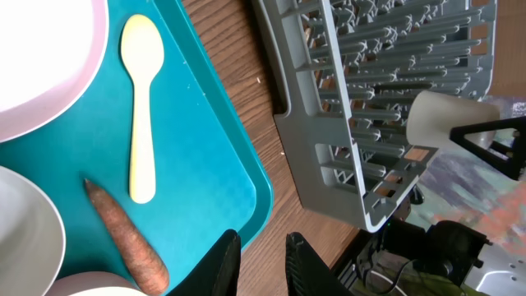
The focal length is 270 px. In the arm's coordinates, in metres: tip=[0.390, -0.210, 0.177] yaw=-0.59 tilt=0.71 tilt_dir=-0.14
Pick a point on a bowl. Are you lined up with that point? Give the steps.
Bowl: pixel (31, 226)
Where the gripper would land if lowered vertically: (138, 159)
Offset right in the picture ≈ -0.076 m
Offset up in the picture ≈ -0.040 m
Picture right, in the arm's axes = (cos(yaw), sin(yaw)) = (cos(-0.59), sin(-0.59)) = (0.831, -0.556)
Picture up, in the arm's axes = (-sin(yaw), cos(yaw)) = (0.556, 0.831)
Move = offset right * picture right + offset up * picture up = -0.076 * (0.831, -0.556) + (-0.040) * (0.556, 0.831) = (-0.085, 0.009) m
Target = tip + move = (0.390, -0.210) + (-0.085, 0.009) = (0.305, -0.201) m
Length of the move = sqrt((-0.085)^2 + 0.009^2) = 0.085 m
Lined up (within 0.02 m)? 0.085 >= 0.02, so no
